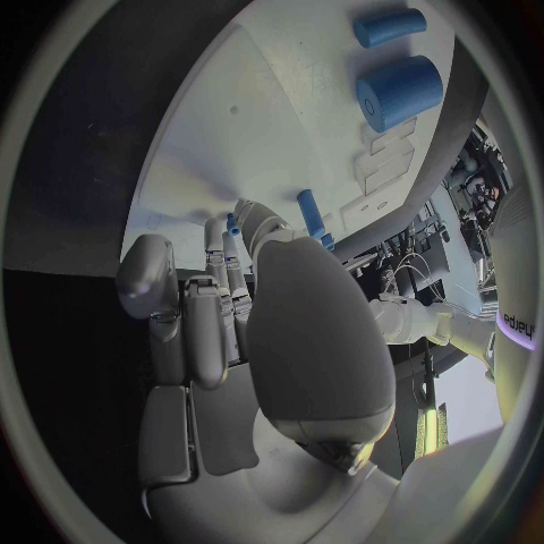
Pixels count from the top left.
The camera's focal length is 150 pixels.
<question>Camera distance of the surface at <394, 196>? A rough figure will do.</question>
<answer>Roughly 22 cm from the viewpoint.</answer>
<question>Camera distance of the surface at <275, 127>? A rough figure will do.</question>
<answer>Roughly 8 cm from the viewpoint.</answer>
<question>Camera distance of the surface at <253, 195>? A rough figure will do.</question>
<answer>Roughly 13 cm from the viewpoint.</answer>
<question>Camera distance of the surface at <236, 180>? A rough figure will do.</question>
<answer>Roughly 11 cm from the viewpoint.</answer>
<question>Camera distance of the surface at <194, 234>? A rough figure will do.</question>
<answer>Roughly 17 cm from the viewpoint.</answer>
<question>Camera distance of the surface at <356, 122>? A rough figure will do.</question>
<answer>Roughly 9 cm from the viewpoint.</answer>
